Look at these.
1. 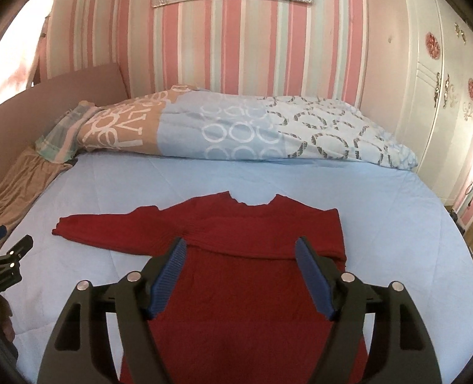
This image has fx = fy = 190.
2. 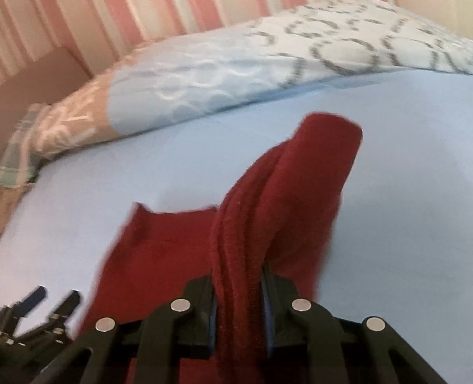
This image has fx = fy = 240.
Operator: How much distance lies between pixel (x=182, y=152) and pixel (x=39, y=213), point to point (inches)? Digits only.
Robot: 20.6
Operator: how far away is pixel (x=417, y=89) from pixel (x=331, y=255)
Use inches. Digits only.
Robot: 18.4
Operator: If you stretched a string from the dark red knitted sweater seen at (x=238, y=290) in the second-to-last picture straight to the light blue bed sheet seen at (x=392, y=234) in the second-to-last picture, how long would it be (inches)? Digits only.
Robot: 17.8
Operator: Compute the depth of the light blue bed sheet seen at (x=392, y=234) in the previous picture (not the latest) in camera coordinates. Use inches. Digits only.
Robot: 15.6
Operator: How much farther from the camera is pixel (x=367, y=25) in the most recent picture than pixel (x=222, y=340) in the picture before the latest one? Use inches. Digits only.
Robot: 12.2
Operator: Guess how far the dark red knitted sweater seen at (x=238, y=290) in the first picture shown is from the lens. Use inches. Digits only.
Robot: 12.1
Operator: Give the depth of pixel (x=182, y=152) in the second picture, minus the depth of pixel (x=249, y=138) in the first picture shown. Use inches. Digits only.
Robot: -5.4
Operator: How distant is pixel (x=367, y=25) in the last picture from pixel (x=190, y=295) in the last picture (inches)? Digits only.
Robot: 32.3
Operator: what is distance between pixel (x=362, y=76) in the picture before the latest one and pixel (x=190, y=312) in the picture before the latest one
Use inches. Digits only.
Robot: 74.5
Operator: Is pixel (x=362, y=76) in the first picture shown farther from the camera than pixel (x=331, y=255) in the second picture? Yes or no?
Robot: Yes
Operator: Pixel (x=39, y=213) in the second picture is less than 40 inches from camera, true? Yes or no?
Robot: Yes
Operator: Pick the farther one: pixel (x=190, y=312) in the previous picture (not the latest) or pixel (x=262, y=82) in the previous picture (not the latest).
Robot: pixel (x=262, y=82) in the previous picture (not the latest)
